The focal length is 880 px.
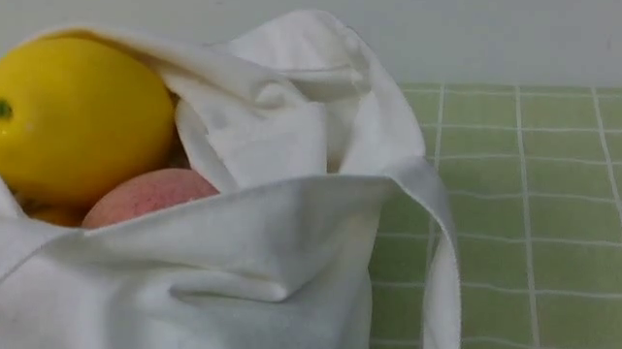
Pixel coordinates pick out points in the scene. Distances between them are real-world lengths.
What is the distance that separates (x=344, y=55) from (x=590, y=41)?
228mm

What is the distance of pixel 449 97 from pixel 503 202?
0.117 metres

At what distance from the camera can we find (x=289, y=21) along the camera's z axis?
15.03 inches

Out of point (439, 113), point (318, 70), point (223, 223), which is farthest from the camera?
point (439, 113)

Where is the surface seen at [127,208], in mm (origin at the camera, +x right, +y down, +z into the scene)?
(-63, 12, 307)

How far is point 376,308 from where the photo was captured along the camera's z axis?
14.34 inches

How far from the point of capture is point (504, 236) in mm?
408

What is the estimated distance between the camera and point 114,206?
1.024 ft

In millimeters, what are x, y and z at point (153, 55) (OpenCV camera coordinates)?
(-61, -46, 352)

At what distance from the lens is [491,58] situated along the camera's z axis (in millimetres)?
541

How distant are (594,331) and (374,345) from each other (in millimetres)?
94

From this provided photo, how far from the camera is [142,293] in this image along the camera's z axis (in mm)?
255

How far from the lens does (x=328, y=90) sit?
14.19 inches

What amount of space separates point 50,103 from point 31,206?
41 mm

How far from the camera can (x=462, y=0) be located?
52.1cm

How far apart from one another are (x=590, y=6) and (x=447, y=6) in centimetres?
8.3

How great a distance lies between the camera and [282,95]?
0.348 m

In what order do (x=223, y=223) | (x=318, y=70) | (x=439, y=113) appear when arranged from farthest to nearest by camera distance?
(x=439, y=113)
(x=318, y=70)
(x=223, y=223)

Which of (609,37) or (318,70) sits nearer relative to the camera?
(318,70)

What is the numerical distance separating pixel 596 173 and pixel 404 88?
135 mm

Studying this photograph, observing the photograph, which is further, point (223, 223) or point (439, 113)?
point (439, 113)

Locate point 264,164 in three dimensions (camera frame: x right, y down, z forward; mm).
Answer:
(-17, -4, 328)

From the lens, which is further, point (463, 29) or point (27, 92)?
point (463, 29)
